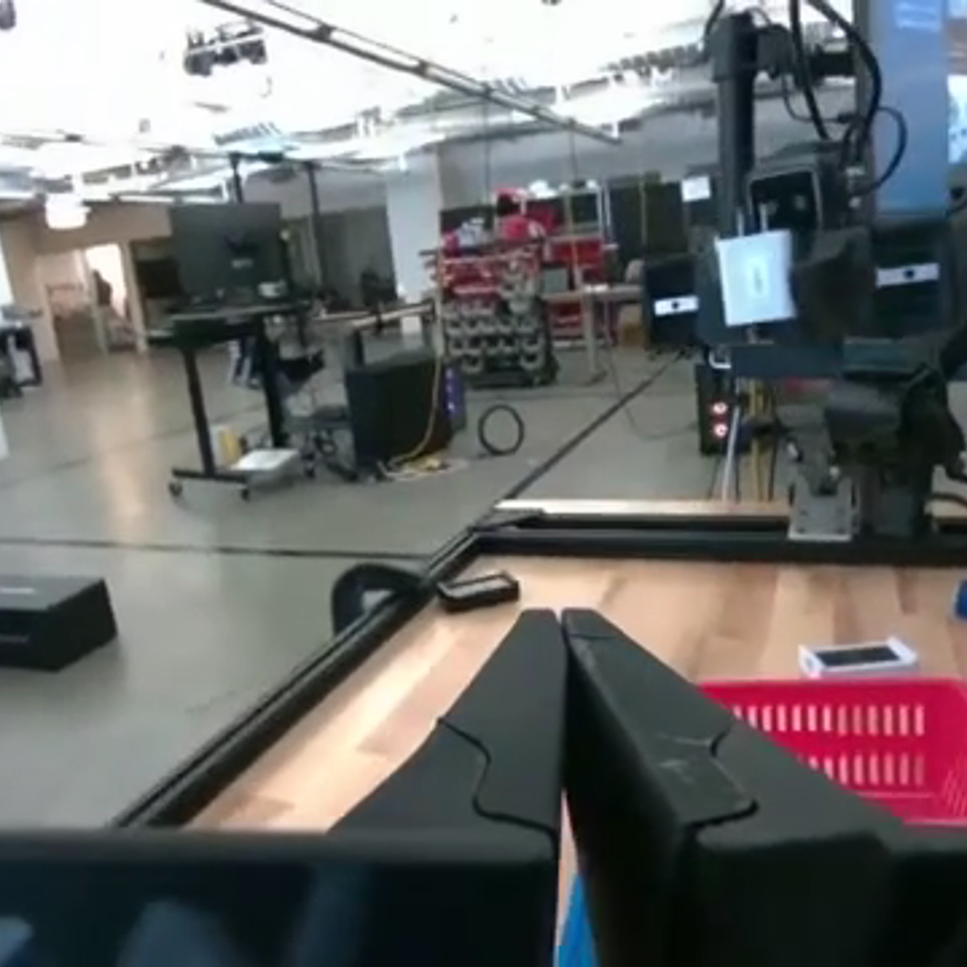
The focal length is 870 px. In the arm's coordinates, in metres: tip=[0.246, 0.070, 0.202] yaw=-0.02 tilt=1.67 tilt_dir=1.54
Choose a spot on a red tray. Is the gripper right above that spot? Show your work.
Red tray: at (855, 740)
Spot straight below the gripper: below the picture
Offset right in the picture ≈ 0.147 m
Offset up in the picture ≈ 0.275 m
Picture right, in the arm's axes = (cos(yaw), sin(yaw)) = (cos(-0.02), sin(-0.02)) = (1.000, -0.020)
Picture up, in the arm's axes = (-sin(yaw), cos(yaw)) = (0.020, 1.000)
Move = offset right · picture right + offset up · picture up = 0.147 · (1.000, -0.020) + 0.275 · (0.020, 1.000) = (0.152, 0.272) m
New position = tip + move = (0.246, 0.070) + (0.152, 0.272) = (0.398, 0.342) m
Length of the move = √(0.152² + 0.272²) = 0.312 m
Lined up (within 0.02 m)? 0.312 ≥ 0.02, so no
